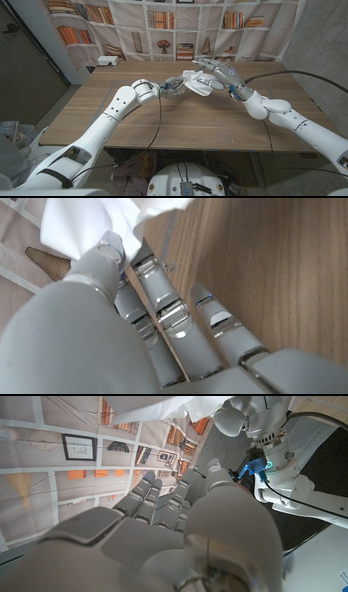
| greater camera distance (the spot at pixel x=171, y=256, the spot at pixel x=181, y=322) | the spot at pixel x=171, y=256 |
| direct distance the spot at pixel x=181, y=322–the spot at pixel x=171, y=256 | 28 centimetres |
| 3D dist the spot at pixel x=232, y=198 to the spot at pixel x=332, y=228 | 14 centimetres |
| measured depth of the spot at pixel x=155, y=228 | 46 centimetres |
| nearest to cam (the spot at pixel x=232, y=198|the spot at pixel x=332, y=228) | the spot at pixel x=332, y=228 |
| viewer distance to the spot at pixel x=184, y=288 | 32 centimetres |
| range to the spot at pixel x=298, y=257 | 23 centimetres |
